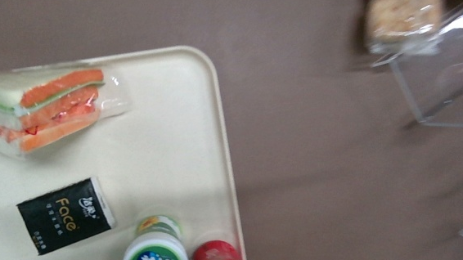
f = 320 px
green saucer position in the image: not in frame
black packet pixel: (x=66, y=215)
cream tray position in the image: (x=190, y=96)
